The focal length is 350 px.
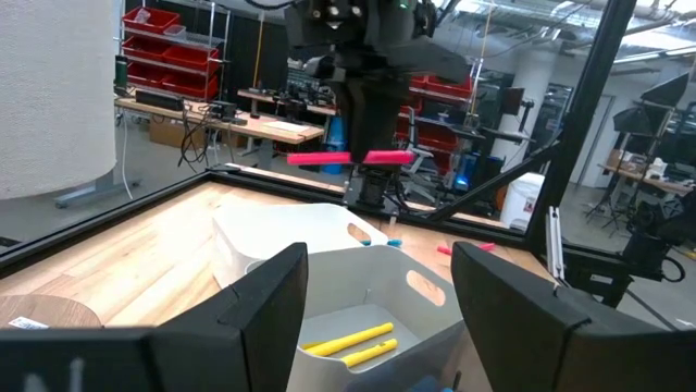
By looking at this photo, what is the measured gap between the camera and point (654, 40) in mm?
4396

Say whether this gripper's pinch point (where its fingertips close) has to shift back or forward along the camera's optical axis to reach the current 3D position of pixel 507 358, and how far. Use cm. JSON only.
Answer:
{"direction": "back", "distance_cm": 3.2}

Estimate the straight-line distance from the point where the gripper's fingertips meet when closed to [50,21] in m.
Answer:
0.190

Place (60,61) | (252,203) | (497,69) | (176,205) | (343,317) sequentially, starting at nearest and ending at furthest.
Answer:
(60,61) < (343,317) < (176,205) < (252,203) < (497,69)

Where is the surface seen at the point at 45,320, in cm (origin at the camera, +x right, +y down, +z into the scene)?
(-24.4, 9.7, 27.8)

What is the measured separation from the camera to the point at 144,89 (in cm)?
225.4

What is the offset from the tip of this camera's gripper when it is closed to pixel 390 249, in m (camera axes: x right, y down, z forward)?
(0.038, 0.042, 0.317)

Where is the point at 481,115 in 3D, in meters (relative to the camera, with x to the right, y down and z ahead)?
(1.613, -1.030, 4.349)

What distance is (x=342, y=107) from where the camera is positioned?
0.336 metres

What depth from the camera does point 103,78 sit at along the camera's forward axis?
20.4cm

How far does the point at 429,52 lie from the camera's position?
24.4 centimetres

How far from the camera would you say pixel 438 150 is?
4.404 m

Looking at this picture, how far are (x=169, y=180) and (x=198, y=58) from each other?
2.168 m

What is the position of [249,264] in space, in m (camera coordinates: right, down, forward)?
(-0.096, 0.061, 0.333)

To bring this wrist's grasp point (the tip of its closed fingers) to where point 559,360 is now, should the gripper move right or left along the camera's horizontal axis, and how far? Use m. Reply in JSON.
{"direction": "right", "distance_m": 0.026}

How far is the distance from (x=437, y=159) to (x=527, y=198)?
1164 mm

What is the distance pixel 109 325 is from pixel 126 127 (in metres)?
4.243

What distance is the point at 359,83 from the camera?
30.0cm

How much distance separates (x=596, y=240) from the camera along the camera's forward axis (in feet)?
11.797

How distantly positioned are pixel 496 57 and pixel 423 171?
181.2 centimetres

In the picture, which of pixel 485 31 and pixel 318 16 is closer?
pixel 318 16

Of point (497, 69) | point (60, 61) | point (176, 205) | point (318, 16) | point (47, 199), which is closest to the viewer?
point (60, 61)

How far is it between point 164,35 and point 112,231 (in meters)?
4.903

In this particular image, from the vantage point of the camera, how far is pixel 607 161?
473.4 cm

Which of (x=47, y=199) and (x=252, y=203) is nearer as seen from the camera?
(x=252, y=203)

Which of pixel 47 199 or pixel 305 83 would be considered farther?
pixel 305 83

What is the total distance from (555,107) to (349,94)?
4.960m
